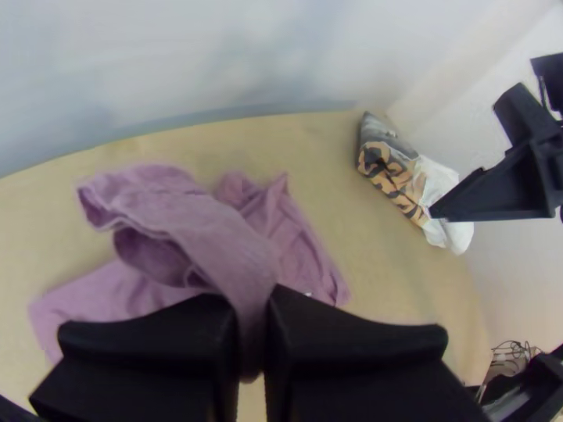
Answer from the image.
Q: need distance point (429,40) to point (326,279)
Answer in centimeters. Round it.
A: 68 cm
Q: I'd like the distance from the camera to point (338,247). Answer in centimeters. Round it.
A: 37 cm
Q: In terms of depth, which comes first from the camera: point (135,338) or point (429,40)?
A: point (135,338)
